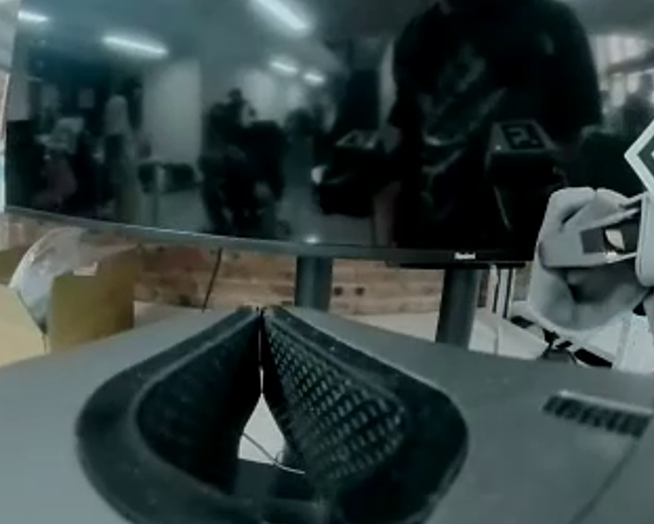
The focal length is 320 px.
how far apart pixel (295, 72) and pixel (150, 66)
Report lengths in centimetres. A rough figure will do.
Just about 17 centimeters.
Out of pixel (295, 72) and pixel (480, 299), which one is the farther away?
My answer is pixel (480, 299).
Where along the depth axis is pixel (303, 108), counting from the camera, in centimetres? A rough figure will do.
29 centimeters.
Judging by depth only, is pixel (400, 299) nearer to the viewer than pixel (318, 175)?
No.
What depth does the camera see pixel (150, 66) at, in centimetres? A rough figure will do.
The camera is 27 centimeters from pixel (150, 66).
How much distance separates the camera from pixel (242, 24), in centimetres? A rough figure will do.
26 centimeters or so.
